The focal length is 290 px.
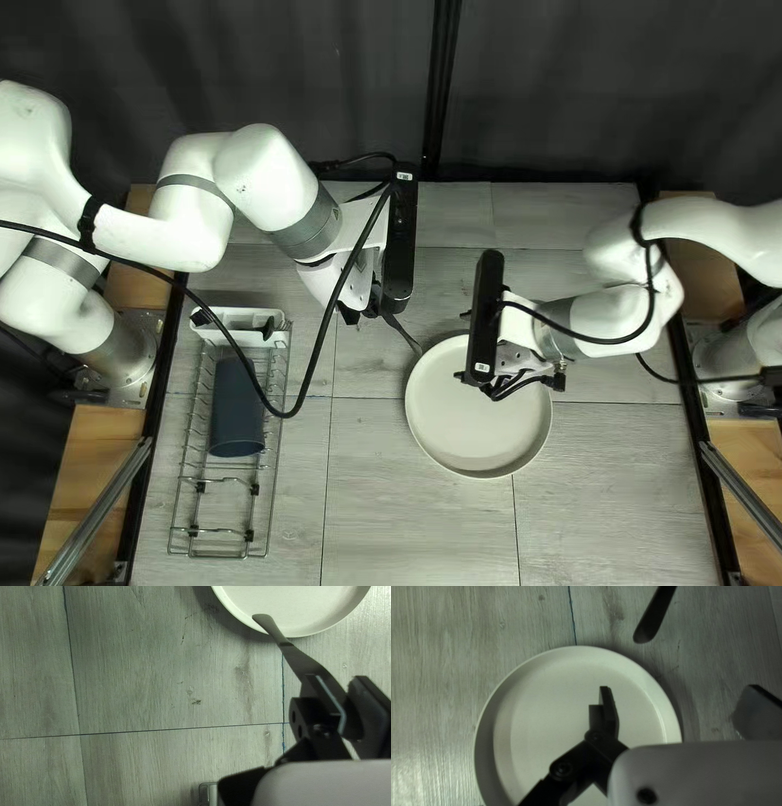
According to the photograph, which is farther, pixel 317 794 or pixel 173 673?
pixel 173 673

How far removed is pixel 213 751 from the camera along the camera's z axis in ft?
1.473

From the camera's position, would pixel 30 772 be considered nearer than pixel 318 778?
No

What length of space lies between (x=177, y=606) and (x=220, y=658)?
3.78 inches

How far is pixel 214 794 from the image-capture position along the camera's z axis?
0.452 metres

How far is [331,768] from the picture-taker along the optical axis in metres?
0.076

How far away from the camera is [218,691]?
437 millimetres

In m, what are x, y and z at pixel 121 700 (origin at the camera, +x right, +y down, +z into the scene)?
(-0.109, 0.007, 0.443)

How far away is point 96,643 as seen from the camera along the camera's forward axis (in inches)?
17.07

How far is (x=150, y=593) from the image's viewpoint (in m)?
0.422

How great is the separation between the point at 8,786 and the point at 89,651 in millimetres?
242

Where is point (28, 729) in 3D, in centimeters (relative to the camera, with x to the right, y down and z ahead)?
(-24.6, 4.9, 45.2)

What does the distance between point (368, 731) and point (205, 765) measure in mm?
345

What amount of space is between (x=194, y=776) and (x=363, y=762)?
15.54 inches

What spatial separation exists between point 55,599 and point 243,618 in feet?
0.871

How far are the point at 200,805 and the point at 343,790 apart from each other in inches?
16.48

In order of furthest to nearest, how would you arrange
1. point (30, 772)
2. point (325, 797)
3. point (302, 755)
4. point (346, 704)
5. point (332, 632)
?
point (30, 772) → point (332, 632) → point (346, 704) → point (302, 755) → point (325, 797)

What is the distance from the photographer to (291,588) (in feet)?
1.353

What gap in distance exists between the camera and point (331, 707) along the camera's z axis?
0.119m

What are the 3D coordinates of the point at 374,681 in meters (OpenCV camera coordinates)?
(0.274, -0.023, 0.428)

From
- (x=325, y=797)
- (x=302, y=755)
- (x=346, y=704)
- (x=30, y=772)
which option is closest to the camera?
(x=325, y=797)

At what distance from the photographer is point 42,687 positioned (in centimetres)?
44.4

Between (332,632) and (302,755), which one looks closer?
(302,755)
